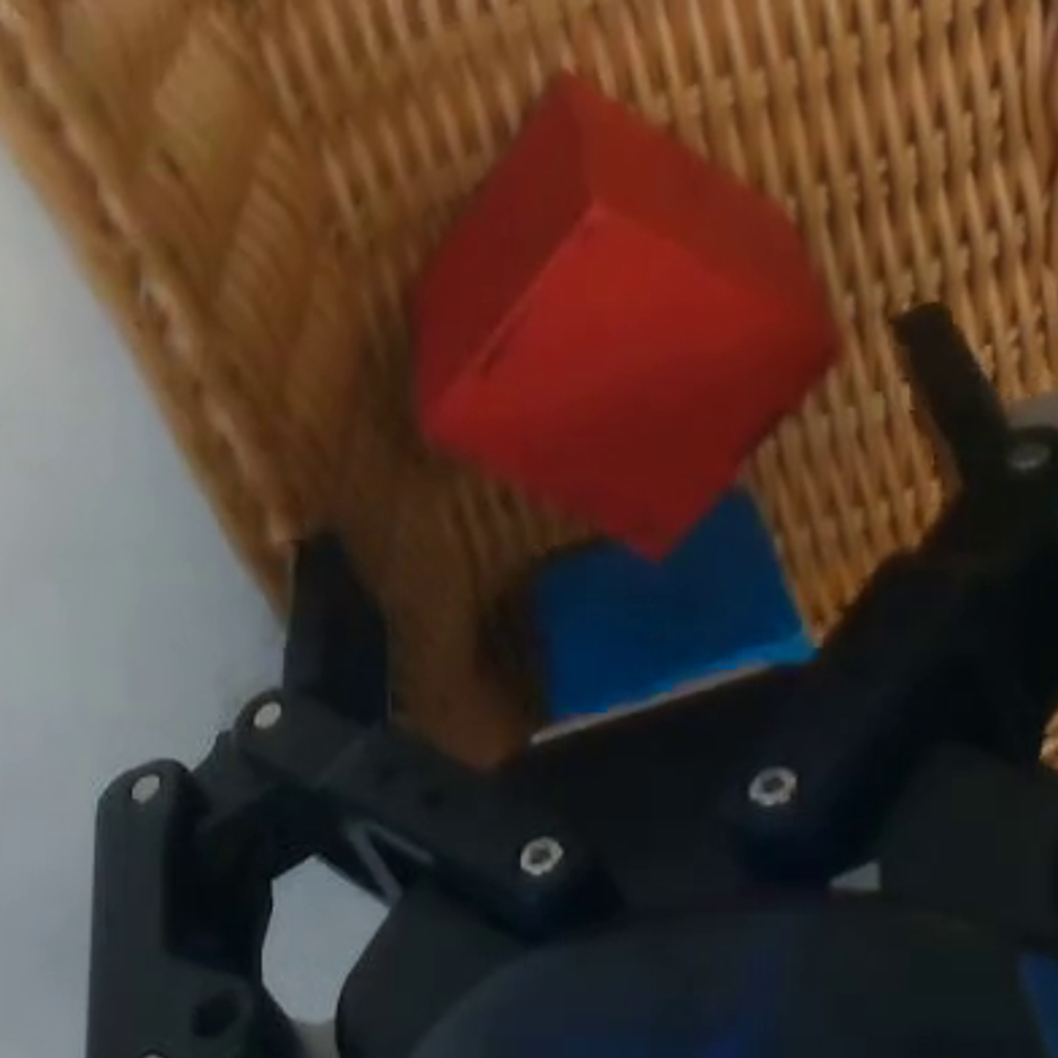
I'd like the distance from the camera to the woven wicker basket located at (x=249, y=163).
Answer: approx. 26.7 cm
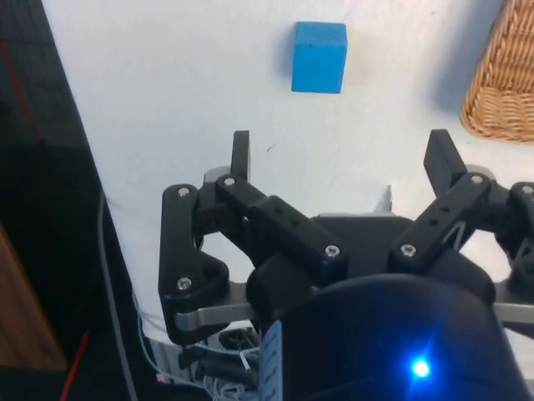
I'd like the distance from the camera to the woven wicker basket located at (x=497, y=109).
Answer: approx. 51.6 cm
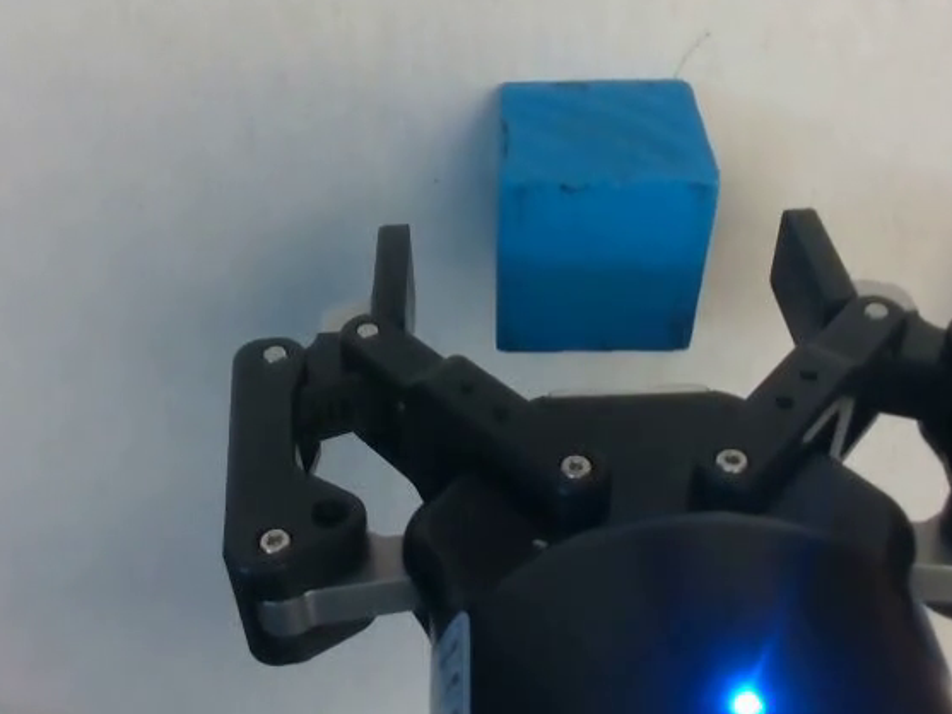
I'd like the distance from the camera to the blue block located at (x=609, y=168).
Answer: approx. 23.5 cm
